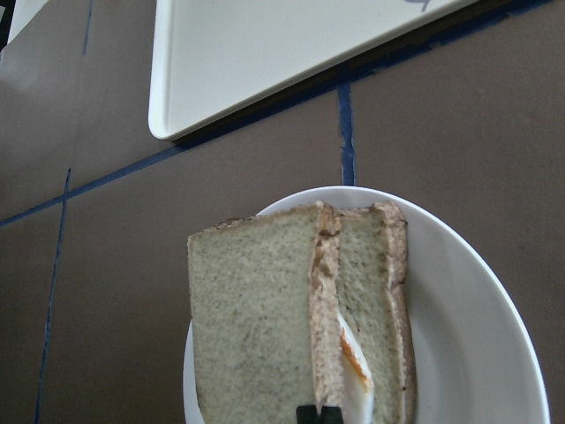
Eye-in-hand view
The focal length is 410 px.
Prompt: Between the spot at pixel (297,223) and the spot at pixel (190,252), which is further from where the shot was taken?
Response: The spot at pixel (190,252).

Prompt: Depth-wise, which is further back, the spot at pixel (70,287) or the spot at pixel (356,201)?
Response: The spot at pixel (70,287).

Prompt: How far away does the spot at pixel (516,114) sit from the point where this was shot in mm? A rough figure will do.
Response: Roughly 203 mm.

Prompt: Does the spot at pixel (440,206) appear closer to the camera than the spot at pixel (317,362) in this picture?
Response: No.

